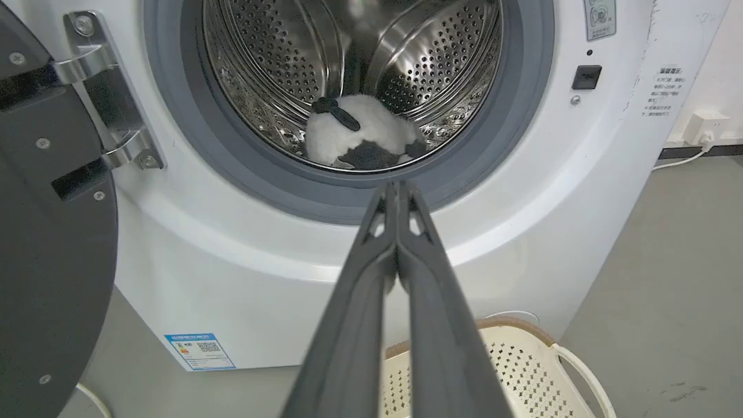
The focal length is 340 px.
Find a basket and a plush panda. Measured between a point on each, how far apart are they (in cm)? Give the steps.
Basket: pixel (545, 401), depth ≈ 45.6 cm
Plush panda: pixel (361, 138), depth ≈ 46.3 cm
Offset across the image ≈ 44.3 cm
Depth offset = 46.3 − 45.6 = 0.7 cm
Total distance = √(offset across the image² + depth offset²) = √(44.3² + 0.7²) = 44.3 cm
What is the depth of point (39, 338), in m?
0.247
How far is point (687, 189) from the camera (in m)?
0.924
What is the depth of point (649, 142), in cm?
32.7
